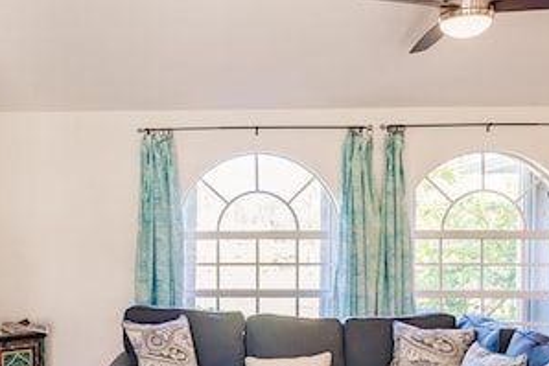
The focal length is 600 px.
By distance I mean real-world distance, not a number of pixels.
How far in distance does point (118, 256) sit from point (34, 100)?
139 centimetres

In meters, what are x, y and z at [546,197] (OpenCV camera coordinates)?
(2.17, 0.15, 5.23)

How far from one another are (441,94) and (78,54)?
8.75 ft

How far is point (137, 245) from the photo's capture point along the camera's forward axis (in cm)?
455

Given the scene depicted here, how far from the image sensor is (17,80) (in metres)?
4.19

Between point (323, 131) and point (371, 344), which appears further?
point (323, 131)

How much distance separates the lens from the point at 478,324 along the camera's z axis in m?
3.81

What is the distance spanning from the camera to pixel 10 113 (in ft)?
15.3

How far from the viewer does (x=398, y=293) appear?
4.64m

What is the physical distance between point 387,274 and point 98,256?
2.26 meters

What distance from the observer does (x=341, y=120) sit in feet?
16.0

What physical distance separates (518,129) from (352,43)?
1.76 meters

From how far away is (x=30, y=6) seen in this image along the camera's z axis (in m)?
3.43

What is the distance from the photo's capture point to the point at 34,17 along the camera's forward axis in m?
3.53

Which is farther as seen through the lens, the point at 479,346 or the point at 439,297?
the point at 439,297

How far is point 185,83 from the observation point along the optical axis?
4383 millimetres

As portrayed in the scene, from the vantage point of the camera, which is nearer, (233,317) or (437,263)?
(233,317)

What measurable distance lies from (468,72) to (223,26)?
181 cm

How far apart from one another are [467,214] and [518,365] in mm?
2276

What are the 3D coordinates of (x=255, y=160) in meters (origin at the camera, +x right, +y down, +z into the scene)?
(-0.18, -0.17, 4.97)

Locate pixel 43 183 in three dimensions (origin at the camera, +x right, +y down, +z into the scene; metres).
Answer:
(-1.87, 0.00, 4.62)
